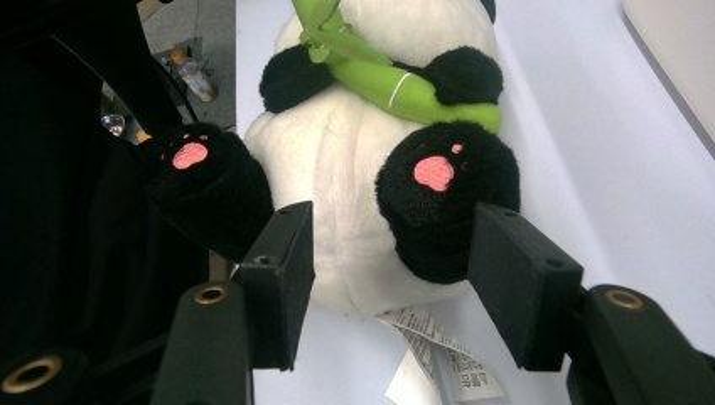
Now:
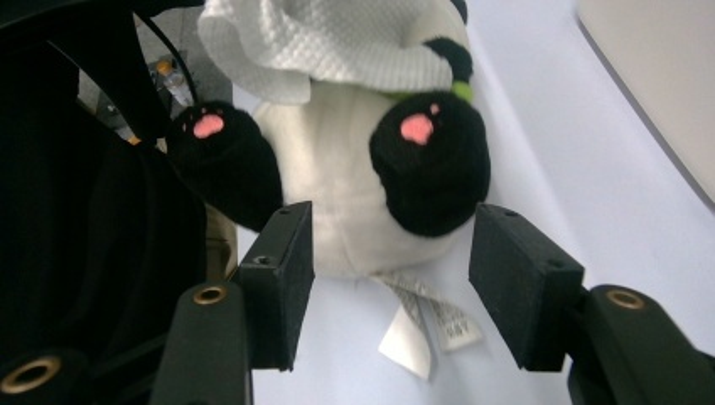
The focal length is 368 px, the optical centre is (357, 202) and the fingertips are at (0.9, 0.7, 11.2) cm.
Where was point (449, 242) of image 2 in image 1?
[464, 285]
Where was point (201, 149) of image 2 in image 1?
[180, 185]
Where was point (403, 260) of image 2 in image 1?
[414, 302]
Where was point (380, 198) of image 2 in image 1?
[388, 243]
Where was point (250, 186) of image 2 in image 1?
[238, 224]
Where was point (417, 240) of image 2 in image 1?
[429, 286]
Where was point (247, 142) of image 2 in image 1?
[233, 175]
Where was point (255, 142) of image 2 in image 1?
[244, 173]
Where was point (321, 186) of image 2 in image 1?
[321, 224]
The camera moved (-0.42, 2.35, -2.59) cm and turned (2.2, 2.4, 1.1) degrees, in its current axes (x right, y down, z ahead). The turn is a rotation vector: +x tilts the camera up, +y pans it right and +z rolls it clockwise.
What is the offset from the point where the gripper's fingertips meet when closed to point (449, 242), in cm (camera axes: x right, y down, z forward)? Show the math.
In image 1: (464, 285)
Lens distortion: small
Without the rotation = (464, 285) rotated by (-2.2, -2.4, -1.1) degrees = (450, 297)
Shift in y = 297 - 242 = 55 px
Pixels from centre = 297 - 202 = 95 px
Depth = (focal length * move down - pixels from centre * move ahead) / shift = (368 * 2.35 - 95 * (-2.59)) / 55 = (864.8 - (-246.05)) / 55 = 1110.85 / 55 = 20.2 cm
Right of the camera = (x - centre x) * depth / focal length = (449 - 357) * 20.2 / 368 = 5.0 cm
Down from the camera = (y - centre y) * depth / focal length = (242 - 202) * 20.2 / 368 = 2.2 cm
From the fingertips = (right, down, depth) - fingertips = (5.0, 2.2, 20.2) - (0.9, 0.7, 11.2) = (4.1, 1.5, 9.0) cm
Is that point where the fingertips would close? no
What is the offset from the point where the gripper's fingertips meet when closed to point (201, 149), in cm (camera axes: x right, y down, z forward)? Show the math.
In image 1: (180, 185)
Lens distortion: small
Without the rotation = (180, 185) rotated by (-2.2, -2.4, -1.1) degrees = (161, 203)
Shift in y = 203 - 149 = 54 px
Pixels from centre = 203 - 202 = 1 px
Depth = (focal length * move down - pixels from centre * move ahead) / shift = (368 * 2.35 - 1 * (-2.59)) / 54 = (864.8 - (-2.59)) / 54 = 867.39 / 54 = 16.1 cm
Right of the camera = (x - centre x) * depth / focal length = (201 - 357) * 16.1 / 368 = -6.8 cm
Down from the camera = (y - centre y) * depth / focal length = (149 - 202) * 16.1 / 368 = -2.3 cm
From the fingertips = (right, down, depth) - fingertips = (-6.8, -2.3, 16.1) - (0.9, 0.7, 11.2) = (-7.7, -3.0, 4.9) cm
Is that point where the fingertips would close? no
